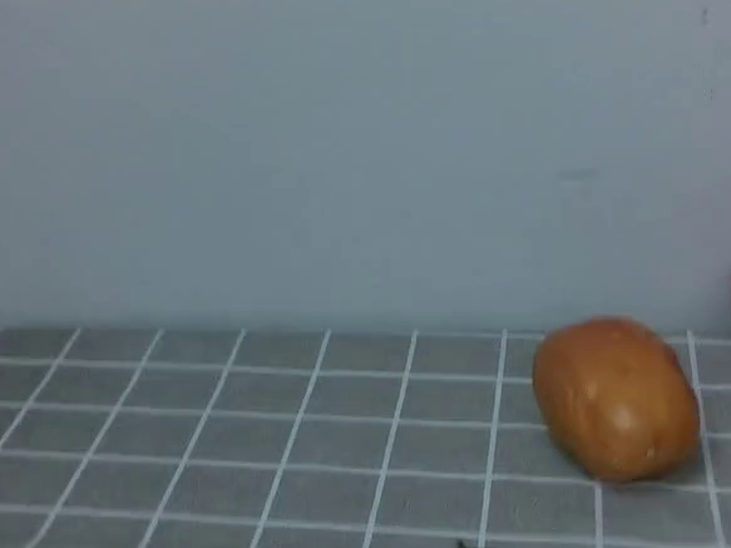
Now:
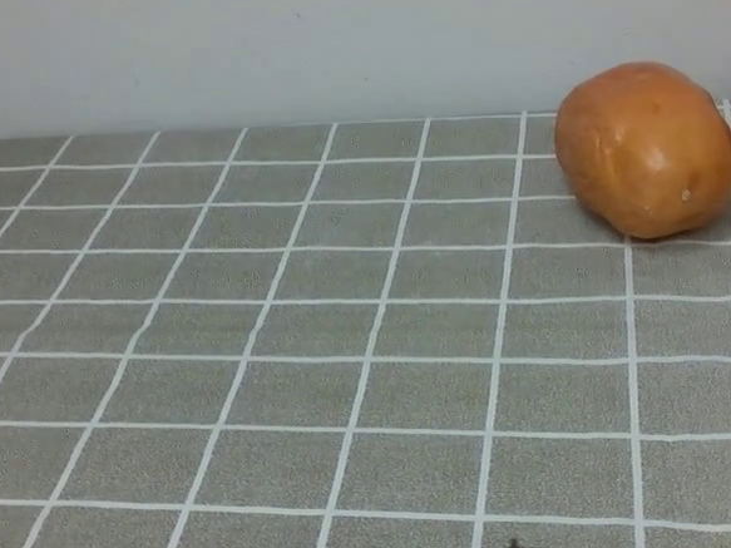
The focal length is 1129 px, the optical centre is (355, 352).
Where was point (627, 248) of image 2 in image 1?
[597, 487]
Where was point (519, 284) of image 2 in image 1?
[497, 518]
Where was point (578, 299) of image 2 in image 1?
[551, 538]
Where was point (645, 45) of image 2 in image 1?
[618, 280]
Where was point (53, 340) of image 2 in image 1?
out of view
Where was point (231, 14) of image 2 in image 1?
[238, 230]
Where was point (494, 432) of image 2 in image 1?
out of view
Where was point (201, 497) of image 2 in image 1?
out of view
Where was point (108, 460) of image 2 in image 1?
out of view
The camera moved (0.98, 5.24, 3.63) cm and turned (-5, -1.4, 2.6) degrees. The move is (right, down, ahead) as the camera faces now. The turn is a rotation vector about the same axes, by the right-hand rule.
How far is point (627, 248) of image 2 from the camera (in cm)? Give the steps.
Match in image 1: (597, 487)
Lens distortion: small
Corrected for the turn = (597, 487) rotated by (5, 1.4, -2.6) degrees = (628, 377)
Shift in y = 377 − 248 = 129 px
Pixels from centre = 377 − 352 = 25 px
Depth = (focal length × move down − pixels from centre × move ahead) ÷ shift = (1129 × 5.24 − 25 × 3.63) ÷ 129 = (5915.96 − 90.75) ÷ 129 = 5825.21 ÷ 129 = 45.2 cm
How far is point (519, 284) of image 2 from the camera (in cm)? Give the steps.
Match in image 1: (497, 518)
Lens distortion: small
Corrected for the turn = (497, 518) rotated by (5, 1.4, -2.6) degrees = (529, 412)
Shift in y = 412 − 284 = 128 px
Pixels from centre = 412 − 352 = 60 px
Depth = (focal length × move down − pixels from centre × move ahead) ÷ shift = (1129 × 5.24 − 60 × 3.63) ÷ 128 = (5915.96 − 217.8) ÷ 128 = 5698.16 ÷ 128 = 44.5 cm
